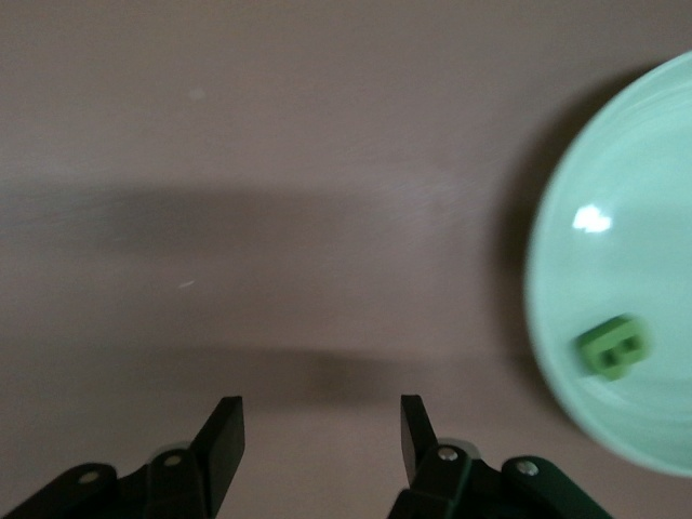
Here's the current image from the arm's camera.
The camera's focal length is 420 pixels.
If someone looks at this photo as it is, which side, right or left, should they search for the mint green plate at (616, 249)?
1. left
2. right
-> 2
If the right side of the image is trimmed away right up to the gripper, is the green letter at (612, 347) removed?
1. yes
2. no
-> 1
